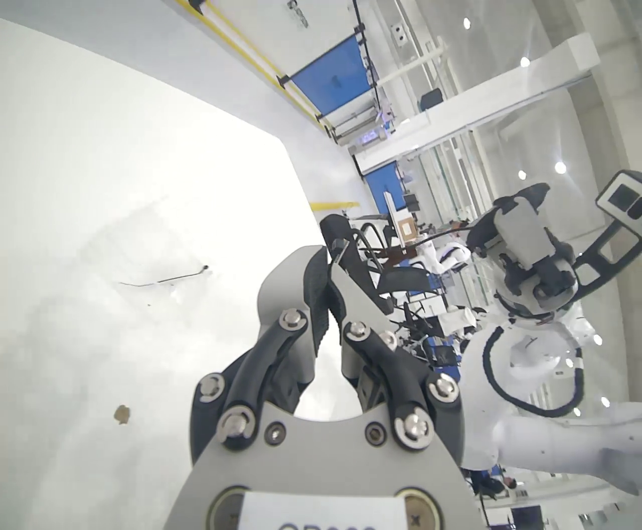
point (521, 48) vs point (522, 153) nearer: Point (521, 48).
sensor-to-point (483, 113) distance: 3.91 metres.
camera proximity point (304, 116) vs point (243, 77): Point (243, 77).
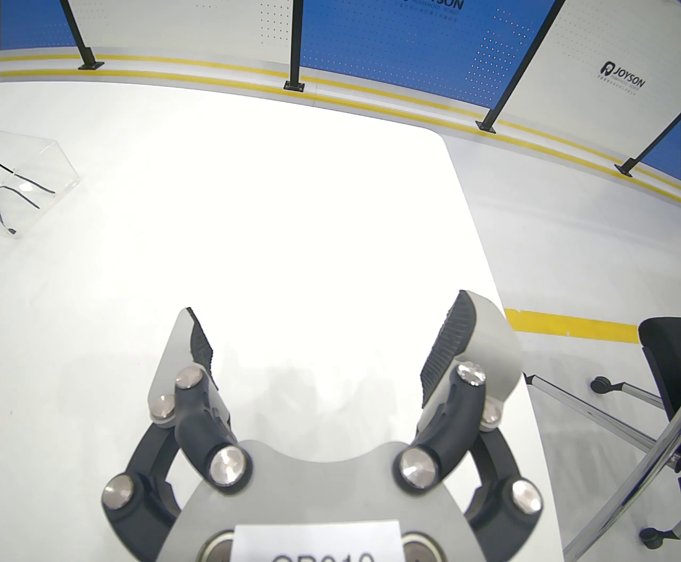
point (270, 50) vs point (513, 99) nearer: Point (270, 50).
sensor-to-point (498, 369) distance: 0.08 metres.
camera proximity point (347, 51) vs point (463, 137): Point (347, 51).
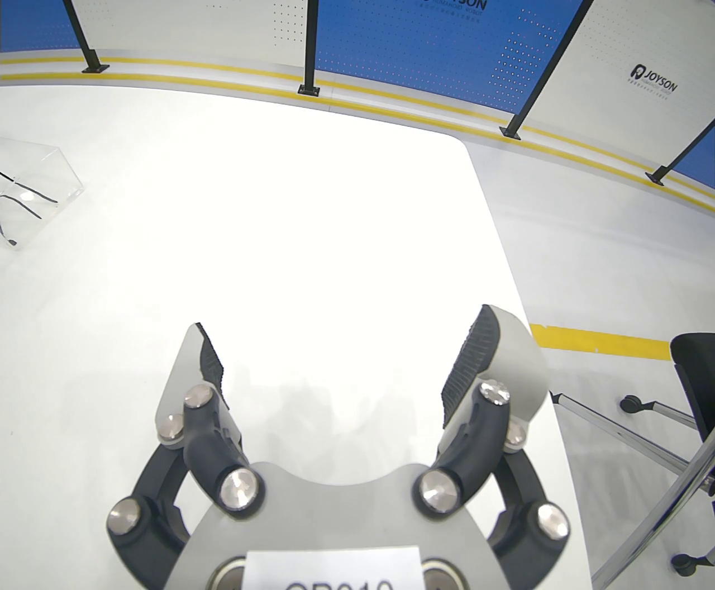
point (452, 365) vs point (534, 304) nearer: Point (452, 365).
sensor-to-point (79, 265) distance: 0.22 metres.
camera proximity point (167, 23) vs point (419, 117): Point (167, 23).
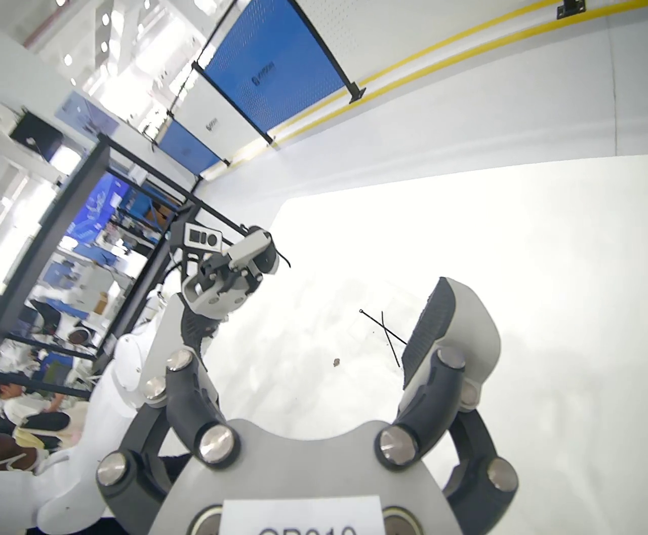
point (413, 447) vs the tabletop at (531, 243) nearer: Point (413, 447).
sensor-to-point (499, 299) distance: 0.27 metres.
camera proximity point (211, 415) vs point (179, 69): Point (211, 415).
